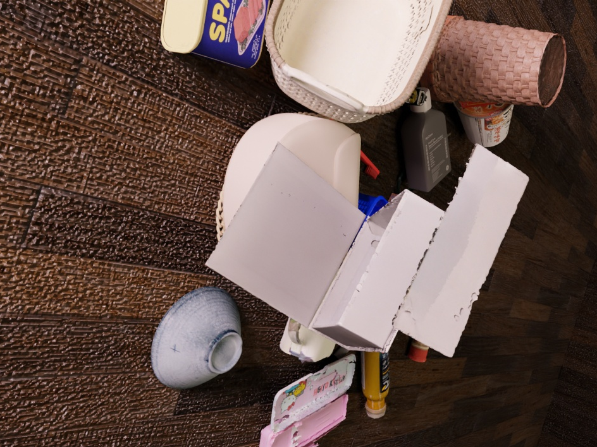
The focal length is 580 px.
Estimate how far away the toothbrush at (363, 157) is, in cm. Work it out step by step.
Edge pixels: (319, 114), (376, 178)
True size parallel to the image plane ≈ 13.2 cm
Size in pixels = √((376 - 319)² + (178 - 114)²) = 86 px
Distance = focal length · true size / size in pixels = 580 · 13.2 / 86 = 89.0 cm
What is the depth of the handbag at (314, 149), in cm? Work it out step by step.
Edge pixels: (224, 176), (359, 176)
True size parallel to the image plane ≈ 17.6 cm
Size in pixels = 359 - 224 = 135 px
Distance = focal length · true size / size in pixels = 580 · 17.6 / 135 = 75.6 cm
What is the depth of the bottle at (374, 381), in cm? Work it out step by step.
Edge pixels: (374, 351), (374, 418)
True size parallel to the image plane ≈ 12.9 cm
Size in pixels = 418 - 351 = 67 px
Distance = focal length · true size / size in pixels = 580 · 12.9 / 67 = 111.7 cm
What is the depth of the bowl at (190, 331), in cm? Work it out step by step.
Edge pixels: (196, 289), (196, 386)
True size parallel to the image plane ≈ 12.2 cm
Size in pixels = 386 - 289 = 97 px
Distance = focal length · true size / size in pixels = 580 · 12.2 / 97 = 72.9 cm
